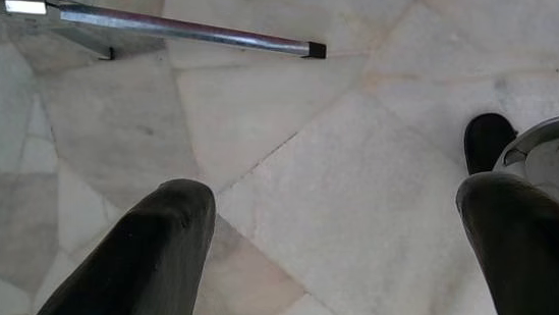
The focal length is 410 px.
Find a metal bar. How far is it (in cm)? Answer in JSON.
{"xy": [79, 13], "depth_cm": 41.9}
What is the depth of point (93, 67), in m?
0.759
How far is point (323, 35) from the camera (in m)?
0.634
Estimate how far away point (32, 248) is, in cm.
88.2
